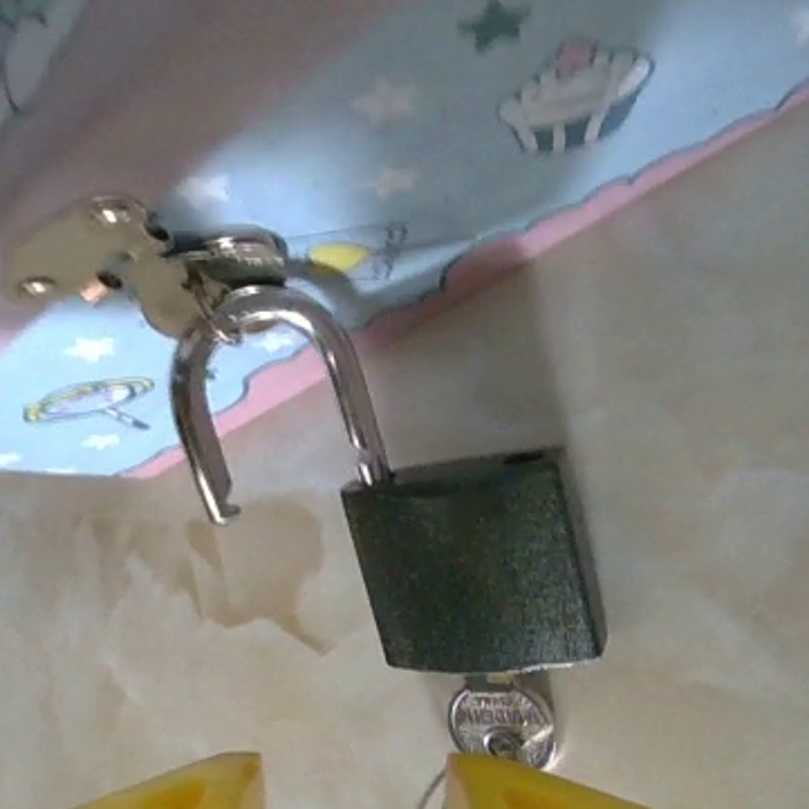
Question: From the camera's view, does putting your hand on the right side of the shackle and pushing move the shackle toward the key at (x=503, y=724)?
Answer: No

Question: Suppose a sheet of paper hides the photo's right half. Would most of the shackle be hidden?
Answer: No

